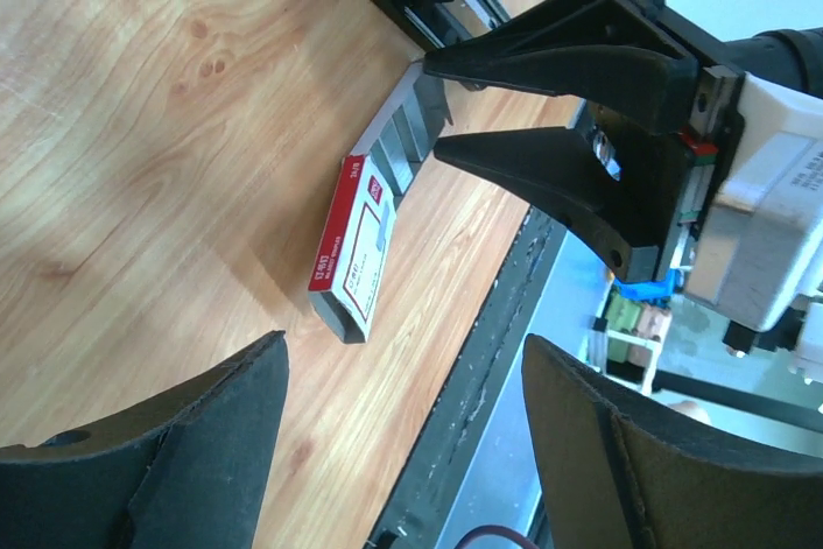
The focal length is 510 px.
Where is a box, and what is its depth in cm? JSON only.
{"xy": [343, 290], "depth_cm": 18.4}
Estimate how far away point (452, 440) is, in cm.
40.2
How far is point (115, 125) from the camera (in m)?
0.131
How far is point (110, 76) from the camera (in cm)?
12.7
